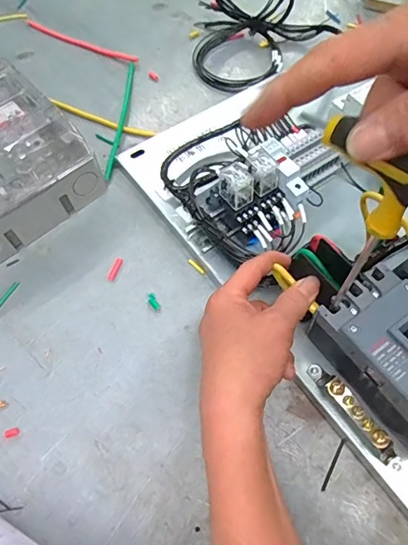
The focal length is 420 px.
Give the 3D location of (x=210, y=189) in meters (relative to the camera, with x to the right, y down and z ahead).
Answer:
(0.007, -0.090, 0.460)

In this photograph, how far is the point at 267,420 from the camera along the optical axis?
0.371 meters

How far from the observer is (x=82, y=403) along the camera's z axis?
15.29 inches

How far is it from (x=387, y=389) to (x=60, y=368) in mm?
288

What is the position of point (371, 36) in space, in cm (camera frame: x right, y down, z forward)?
(7.2, -10.1, 18.3)

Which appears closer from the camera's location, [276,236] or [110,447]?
[110,447]

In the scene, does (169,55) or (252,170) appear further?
(169,55)

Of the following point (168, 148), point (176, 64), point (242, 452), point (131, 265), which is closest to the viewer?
point (242, 452)

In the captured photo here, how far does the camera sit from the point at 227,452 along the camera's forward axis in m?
0.279

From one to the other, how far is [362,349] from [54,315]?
29.4cm

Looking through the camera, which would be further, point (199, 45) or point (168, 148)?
point (199, 45)

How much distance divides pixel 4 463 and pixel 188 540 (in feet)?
0.558

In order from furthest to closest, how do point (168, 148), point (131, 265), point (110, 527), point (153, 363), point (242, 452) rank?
point (168, 148) > point (131, 265) > point (153, 363) > point (110, 527) > point (242, 452)

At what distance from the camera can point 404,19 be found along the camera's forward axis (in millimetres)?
178

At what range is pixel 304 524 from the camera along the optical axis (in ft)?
1.091

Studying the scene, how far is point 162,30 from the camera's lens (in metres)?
0.651

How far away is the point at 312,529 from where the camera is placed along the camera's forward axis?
1.087 feet

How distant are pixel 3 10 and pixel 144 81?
1.014 ft

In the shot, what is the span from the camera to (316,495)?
342 millimetres

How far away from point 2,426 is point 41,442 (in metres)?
0.039

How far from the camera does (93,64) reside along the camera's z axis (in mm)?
611

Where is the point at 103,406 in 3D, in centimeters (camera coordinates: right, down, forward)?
(-9.1, 12.1, 38.5)

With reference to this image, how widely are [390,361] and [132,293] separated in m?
0.251
